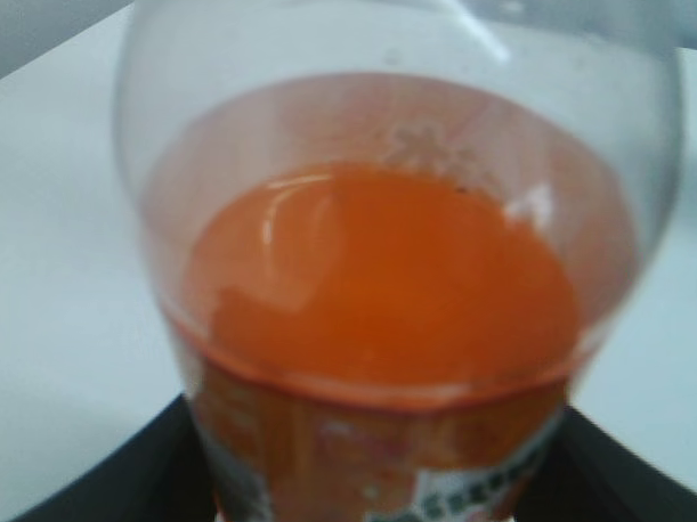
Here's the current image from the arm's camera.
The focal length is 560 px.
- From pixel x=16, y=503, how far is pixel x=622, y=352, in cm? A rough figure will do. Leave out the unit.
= 24
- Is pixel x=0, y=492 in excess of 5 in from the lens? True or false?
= True
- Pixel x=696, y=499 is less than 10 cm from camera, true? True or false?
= True
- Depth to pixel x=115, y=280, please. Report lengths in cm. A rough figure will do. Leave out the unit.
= 27
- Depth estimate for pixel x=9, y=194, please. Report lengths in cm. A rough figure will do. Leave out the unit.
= 32
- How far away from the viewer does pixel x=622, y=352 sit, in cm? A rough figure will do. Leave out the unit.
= 25
